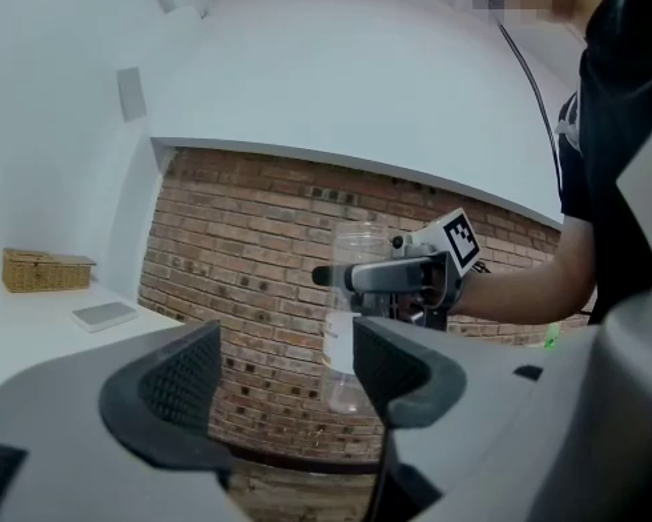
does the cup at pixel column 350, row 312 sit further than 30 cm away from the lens No.
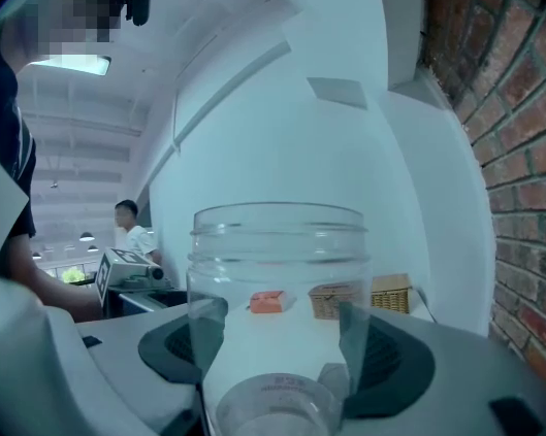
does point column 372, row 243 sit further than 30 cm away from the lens Yes.
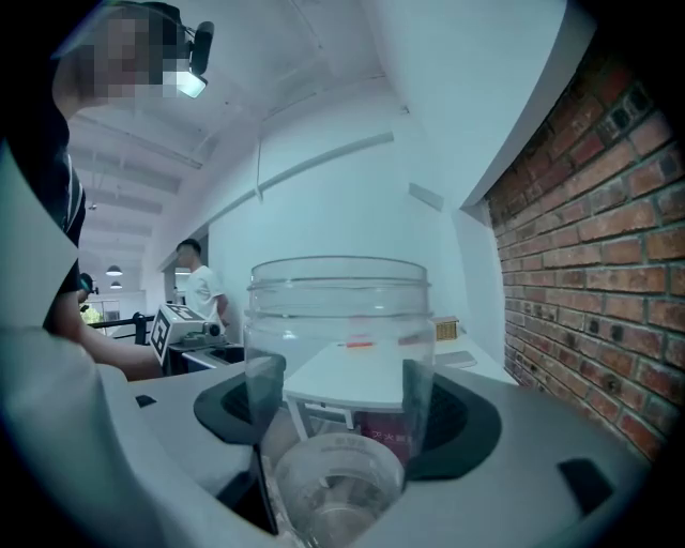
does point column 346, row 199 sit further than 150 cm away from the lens No.
